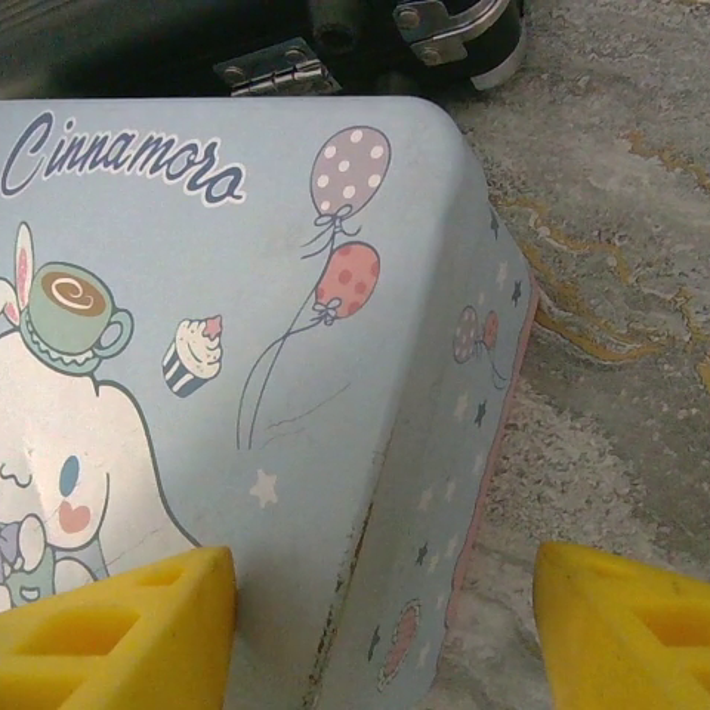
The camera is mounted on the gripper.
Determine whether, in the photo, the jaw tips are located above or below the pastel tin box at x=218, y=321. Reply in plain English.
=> In the photo, the jaw tips are below the pastel tin box at x=218, y=321.
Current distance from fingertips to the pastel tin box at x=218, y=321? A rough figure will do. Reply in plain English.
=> Around 54mm, I'd say.
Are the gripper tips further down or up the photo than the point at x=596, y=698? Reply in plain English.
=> In the photo, the gripper tips appear further up.
